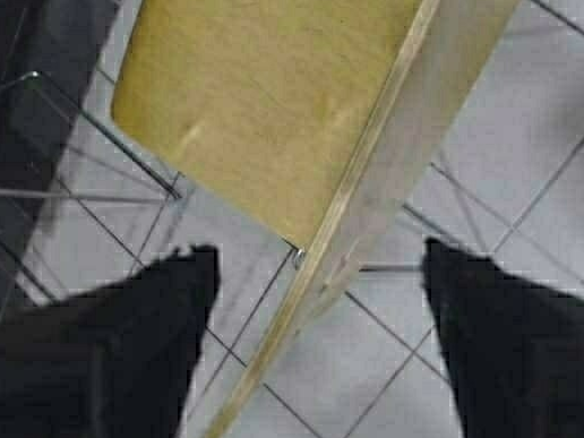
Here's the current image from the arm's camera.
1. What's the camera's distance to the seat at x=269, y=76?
79.9 cm
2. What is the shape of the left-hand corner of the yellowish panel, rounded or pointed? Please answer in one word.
Rounded
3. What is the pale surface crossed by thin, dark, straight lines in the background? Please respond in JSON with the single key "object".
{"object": "tiled floor"}
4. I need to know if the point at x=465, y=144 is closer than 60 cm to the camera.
no
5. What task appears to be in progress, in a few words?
Reaching toward wooden furniture
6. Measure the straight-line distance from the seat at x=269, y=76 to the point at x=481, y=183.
43.8 cm
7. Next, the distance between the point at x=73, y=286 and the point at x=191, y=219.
39.2 cm
